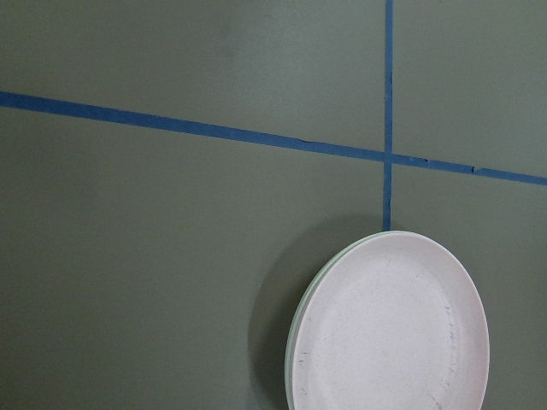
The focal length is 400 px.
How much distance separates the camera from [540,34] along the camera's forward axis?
511 mm

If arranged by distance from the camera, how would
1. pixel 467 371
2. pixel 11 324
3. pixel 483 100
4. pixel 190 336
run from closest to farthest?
pixel 11 324, pixel 190 336, pixel 467 371, pixel 483 100

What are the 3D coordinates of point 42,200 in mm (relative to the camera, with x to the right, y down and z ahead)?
(-158, -5, 272)

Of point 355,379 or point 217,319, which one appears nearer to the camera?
point 217,319

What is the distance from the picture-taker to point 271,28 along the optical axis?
34.9 centimetres

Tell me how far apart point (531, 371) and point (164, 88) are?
521 mm

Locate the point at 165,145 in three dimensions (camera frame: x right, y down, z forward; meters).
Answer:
(-0.084, -0.048, 0.307)

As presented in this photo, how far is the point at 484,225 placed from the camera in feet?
1.48

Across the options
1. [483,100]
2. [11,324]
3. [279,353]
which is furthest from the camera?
[483,100]

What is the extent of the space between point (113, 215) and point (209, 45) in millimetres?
157

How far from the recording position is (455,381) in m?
0.40

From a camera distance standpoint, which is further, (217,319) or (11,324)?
(217,319)

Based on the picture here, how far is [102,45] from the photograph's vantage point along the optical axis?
291 millimetres

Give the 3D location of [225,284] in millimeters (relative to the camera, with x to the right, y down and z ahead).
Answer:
(-40, 63, 323)

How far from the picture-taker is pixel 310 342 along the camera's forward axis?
33.2 centimetres

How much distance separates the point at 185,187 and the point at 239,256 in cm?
7.2

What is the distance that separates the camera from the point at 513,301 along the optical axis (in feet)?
1.54

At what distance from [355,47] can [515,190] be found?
0.879 feet

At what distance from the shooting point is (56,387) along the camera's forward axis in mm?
271

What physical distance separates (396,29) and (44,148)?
0.34m

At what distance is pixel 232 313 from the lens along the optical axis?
32.4 cm

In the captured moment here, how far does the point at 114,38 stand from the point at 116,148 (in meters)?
0.08

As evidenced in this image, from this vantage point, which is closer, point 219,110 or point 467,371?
point 219,110
